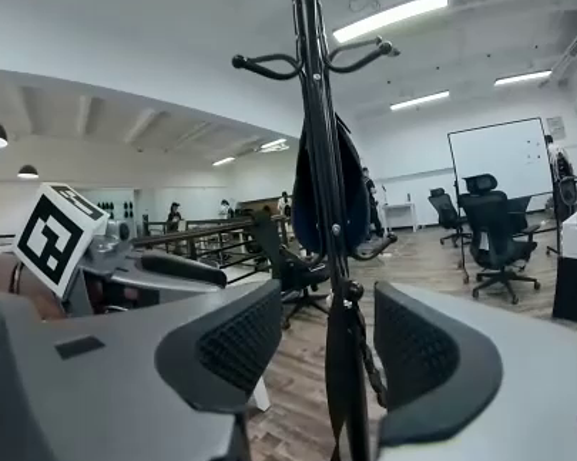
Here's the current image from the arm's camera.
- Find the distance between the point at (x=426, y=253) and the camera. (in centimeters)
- 317.3 cm.
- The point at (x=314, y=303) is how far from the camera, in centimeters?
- 219.3 cm.
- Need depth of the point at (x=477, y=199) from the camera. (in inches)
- 55.3 in.
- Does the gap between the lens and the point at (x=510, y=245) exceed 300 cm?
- No.
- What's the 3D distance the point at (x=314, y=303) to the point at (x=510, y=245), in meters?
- 1.900 m.
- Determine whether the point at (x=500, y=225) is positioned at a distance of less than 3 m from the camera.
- Yes.
